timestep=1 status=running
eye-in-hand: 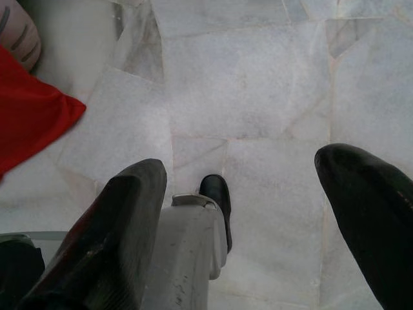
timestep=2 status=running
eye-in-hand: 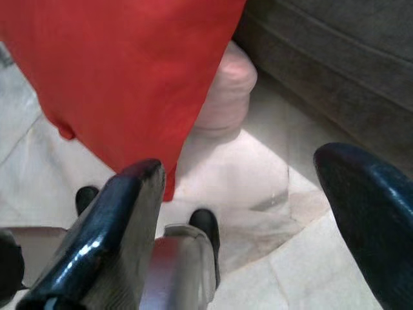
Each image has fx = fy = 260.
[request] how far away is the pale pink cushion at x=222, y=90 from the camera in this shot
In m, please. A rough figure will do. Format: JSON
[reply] {"answer_m": 0.36}
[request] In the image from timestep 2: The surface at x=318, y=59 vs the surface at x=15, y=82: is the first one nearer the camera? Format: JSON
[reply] {"answer": true}
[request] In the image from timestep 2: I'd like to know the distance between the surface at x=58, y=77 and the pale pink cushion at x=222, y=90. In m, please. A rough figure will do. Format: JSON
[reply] {"answer_m": 0.22}
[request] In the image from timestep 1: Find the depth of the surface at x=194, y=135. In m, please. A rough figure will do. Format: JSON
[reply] {"answer_m": 0.65}
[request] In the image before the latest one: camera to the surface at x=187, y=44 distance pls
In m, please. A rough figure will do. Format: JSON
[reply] {"answer_m": 0.66}
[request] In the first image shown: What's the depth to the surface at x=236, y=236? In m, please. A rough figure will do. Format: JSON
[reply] {"answer_m": 0.64}
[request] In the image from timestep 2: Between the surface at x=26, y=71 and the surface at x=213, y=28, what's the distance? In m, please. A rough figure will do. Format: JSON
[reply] {"answer_m": 0.36}
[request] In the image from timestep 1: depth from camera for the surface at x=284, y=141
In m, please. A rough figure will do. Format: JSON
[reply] {"answer_m": 0.63}
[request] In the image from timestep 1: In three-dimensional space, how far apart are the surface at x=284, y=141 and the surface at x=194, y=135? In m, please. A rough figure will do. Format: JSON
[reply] {"answer_m": 0.23}
